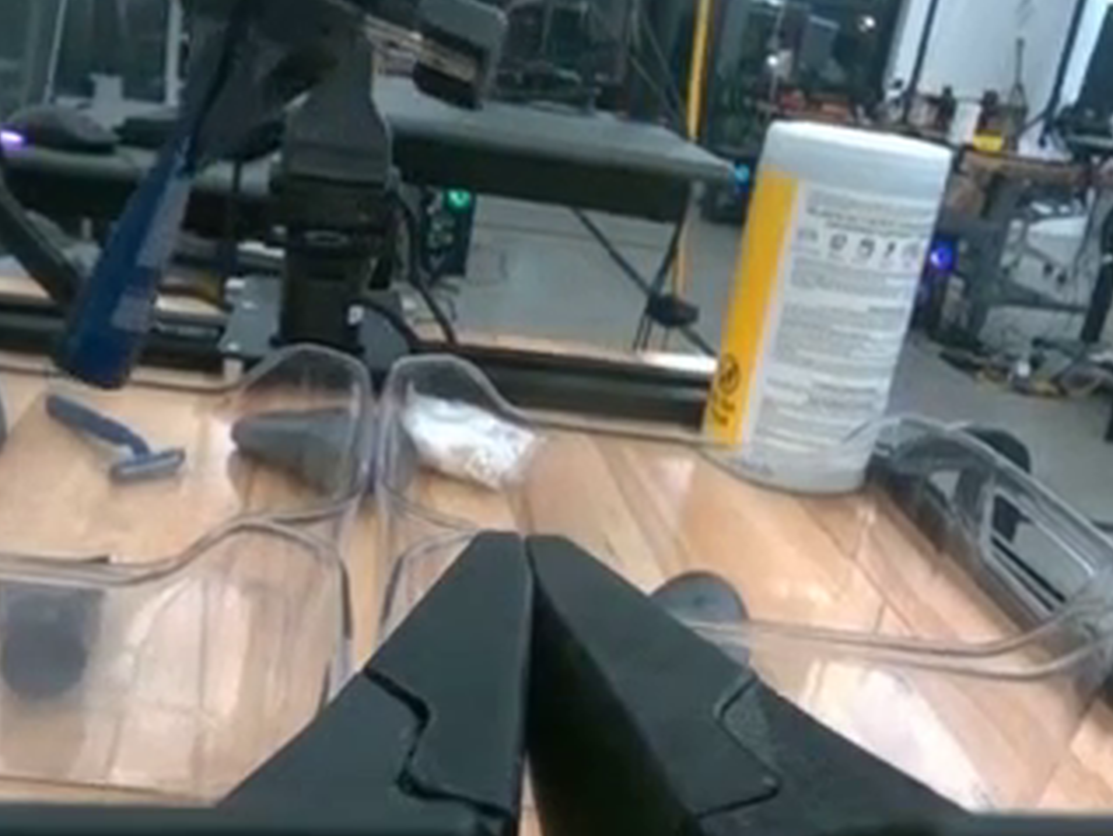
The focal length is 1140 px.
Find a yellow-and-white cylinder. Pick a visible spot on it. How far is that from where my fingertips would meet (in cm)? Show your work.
Where the fingertips would meet: at (542, 579), depth: about 10.9 cm
Yellow-and-white cylinder: at (848, 187), depth: about 64.1 cm
Ahead = object depth - fingertip depth = 64.1 - 10.9 = 53.2 cm
Right of the fingertips: about 22.5 cm
Down from the fingertips: about -13.1 cm
Straight-line distance = sqrt(ahead^2 + right^2 + down^2) = sqrt(53.2^2 + 22.5^2 + (-13.1)^2) = 59.2 cm
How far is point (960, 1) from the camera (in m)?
5.001
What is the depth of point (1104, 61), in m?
4.868
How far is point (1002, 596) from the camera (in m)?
0.585
